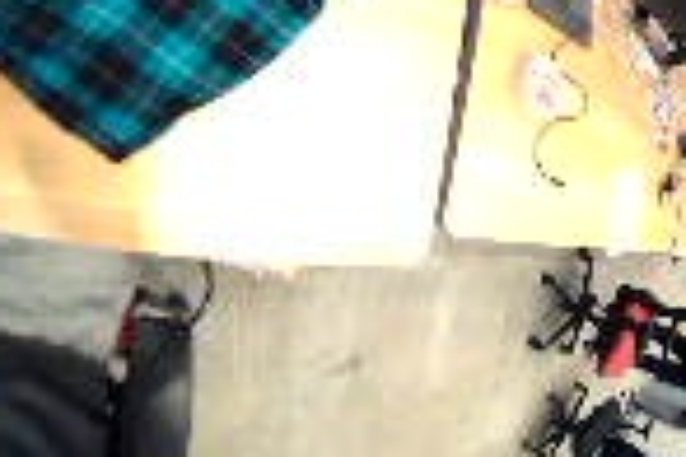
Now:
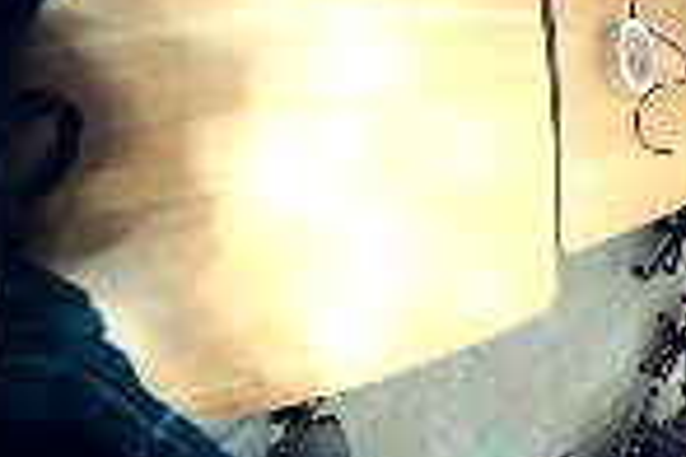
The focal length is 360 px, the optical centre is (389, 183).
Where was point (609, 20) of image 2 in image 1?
[527, 55]
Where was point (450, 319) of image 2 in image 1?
[327, 209]
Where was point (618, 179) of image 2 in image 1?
[509, 188]
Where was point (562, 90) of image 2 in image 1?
[470, 91]
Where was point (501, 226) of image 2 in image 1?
[389, 149]
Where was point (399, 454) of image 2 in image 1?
out of view
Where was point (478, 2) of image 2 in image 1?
out of view
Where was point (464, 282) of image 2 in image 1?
[347, 181]
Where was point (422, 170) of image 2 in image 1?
[337, 76]
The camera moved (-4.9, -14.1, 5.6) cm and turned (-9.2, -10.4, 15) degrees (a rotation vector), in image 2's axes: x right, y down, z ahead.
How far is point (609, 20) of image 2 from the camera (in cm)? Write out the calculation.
Match in image 1: (527, 55)
Lens distortion: too large to triangulate
Estimated depth ≈ 42.9 cm
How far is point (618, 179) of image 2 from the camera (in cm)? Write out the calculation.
Match in image 1: (509, 188)
Lens distortion: too large to triangulate
Estimated depth ≈ 44.7 cm
